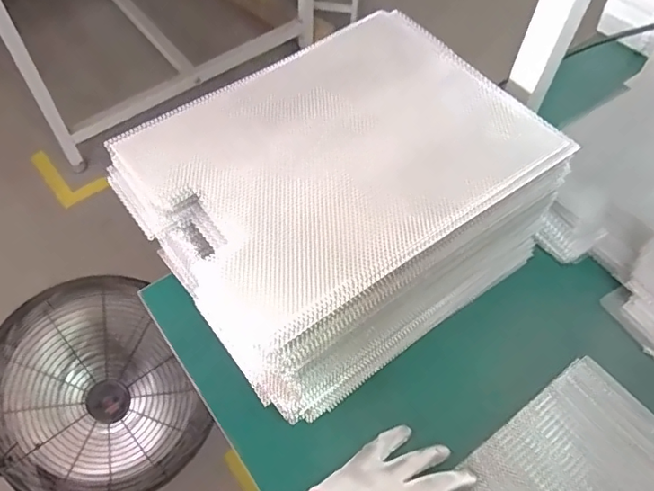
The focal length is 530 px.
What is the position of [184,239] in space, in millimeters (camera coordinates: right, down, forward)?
(-135, -5, 493)

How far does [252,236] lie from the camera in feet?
1.414

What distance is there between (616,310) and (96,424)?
86.7cm

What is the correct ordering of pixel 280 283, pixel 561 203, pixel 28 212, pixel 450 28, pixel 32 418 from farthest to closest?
1. pixel 450 28
2. pixel 28 212
3. pixel 32 418
4. pixel 561 203
5. pixel 280 283

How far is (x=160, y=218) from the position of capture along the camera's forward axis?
46.2cm

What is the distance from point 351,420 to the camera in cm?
76.2

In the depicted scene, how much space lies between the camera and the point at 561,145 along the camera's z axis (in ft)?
1.632

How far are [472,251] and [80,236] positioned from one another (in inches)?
70.69

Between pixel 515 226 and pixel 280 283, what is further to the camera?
pixel 515 226

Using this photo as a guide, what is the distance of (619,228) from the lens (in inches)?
24.25

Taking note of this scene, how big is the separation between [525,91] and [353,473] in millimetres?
410

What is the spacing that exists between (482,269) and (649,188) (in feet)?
0.727

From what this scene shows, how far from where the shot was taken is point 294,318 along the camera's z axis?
1.285 ft

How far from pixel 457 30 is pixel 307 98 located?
2121 millimetres

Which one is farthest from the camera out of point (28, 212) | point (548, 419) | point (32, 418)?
point (28, 212)

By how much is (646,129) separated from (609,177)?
0.085 meters

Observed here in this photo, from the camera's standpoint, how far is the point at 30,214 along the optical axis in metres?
1.942

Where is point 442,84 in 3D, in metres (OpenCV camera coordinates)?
(0.111, -0.155, 0.535)

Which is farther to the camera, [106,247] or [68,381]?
[106,247]

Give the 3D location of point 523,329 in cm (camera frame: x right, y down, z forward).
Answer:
(24.6, 10.7, 68.5)

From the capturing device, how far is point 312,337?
405mm

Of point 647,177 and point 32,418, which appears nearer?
point 647,177

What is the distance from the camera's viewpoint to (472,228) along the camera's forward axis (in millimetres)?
470
